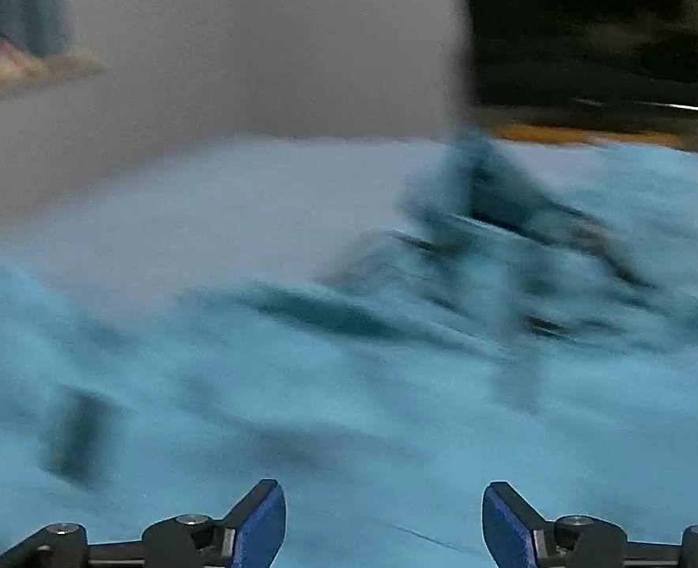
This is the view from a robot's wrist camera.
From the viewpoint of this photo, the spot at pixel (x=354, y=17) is 2435 mm away.
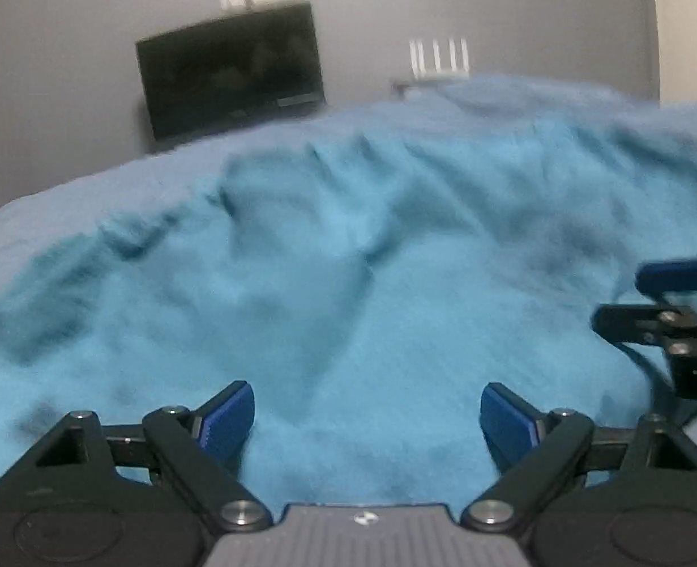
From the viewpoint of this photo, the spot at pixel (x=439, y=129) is 723 mm away.
